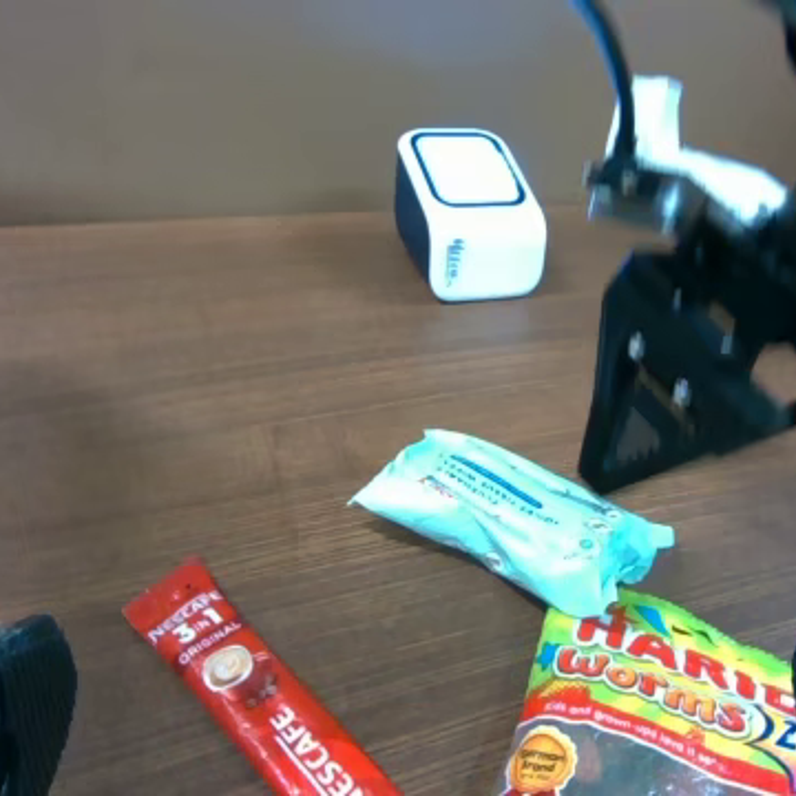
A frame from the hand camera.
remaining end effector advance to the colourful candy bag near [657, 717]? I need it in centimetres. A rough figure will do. 10
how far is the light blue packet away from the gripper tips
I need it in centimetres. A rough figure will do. 23
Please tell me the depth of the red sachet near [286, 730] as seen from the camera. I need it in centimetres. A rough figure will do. 24
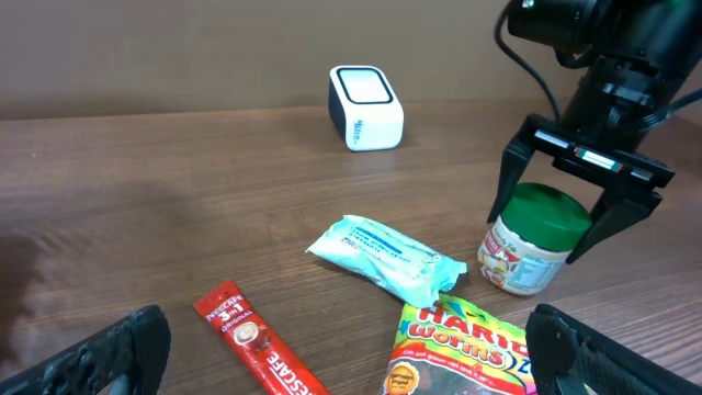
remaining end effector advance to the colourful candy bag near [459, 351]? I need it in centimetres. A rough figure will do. 10
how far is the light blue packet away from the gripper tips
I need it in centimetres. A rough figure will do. 23
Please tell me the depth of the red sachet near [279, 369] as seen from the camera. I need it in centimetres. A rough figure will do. 24
